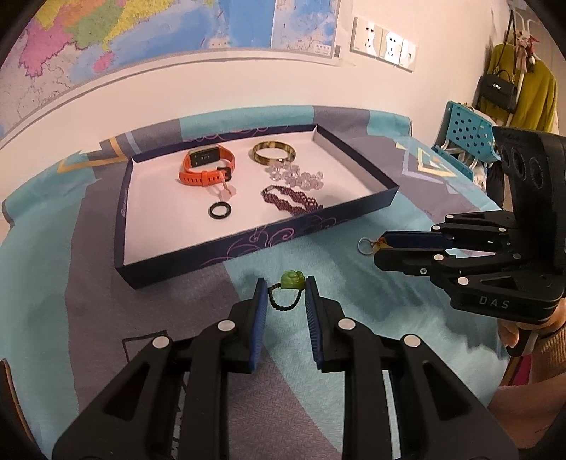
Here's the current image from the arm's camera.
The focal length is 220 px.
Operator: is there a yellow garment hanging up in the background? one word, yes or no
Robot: yes
Operator: Depth of pixel (314, 161) minus depth of pixel (290, 301) in centimeters? A rough figure will do.
Robot: 14
Operator: Is pixel (255, 328) less than 3.7 cm away from where the picture was taken? Yes or no?
Robot: No.
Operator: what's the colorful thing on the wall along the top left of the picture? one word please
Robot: map
Operator: Verify: the navy tray at (248, 243) has smaller depth from the camera than pixel (455, 201). Yes or no?
Robot: Yes.
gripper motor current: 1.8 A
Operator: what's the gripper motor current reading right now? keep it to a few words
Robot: 1.8 A
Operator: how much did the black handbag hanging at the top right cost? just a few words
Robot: can't tell from the photo
Operator: Distance from the navy tray at (248, 243) to pixel (455, 201) in centimeters? A rough figure will do.
Robot: 35
